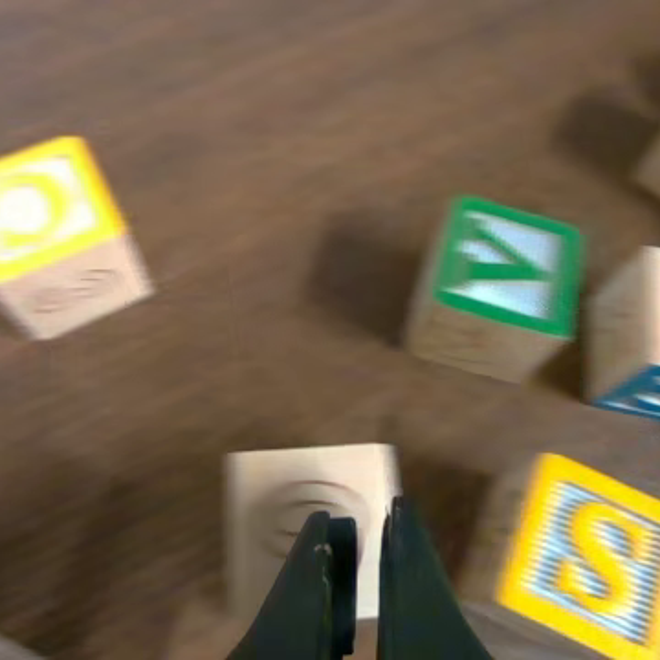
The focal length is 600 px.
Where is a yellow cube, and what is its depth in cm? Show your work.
Pixel: (37, 222)
Opposite edges: (6, 155), (80, 325)
Apparent size = sqrt((80 - 6)^2 + (325 - 155)^2) = 185 px
Real size ≈ 4.2 cm
Depth = focal length * real size / apparent size = 600 * 4.2 / 185 = 13.6 cm
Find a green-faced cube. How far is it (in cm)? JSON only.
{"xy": [494, 312], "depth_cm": 12.8}
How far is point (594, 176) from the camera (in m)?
0.185
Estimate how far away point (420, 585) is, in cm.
6.8
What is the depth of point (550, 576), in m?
0.107
